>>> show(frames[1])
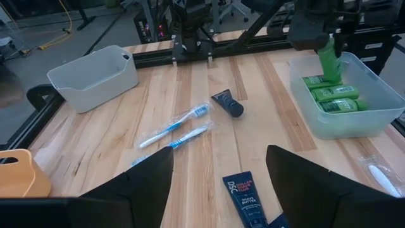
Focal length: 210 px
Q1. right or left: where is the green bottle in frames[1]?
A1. right

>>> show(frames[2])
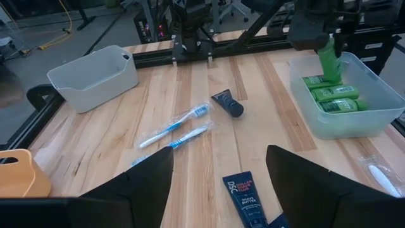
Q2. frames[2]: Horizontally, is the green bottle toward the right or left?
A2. right

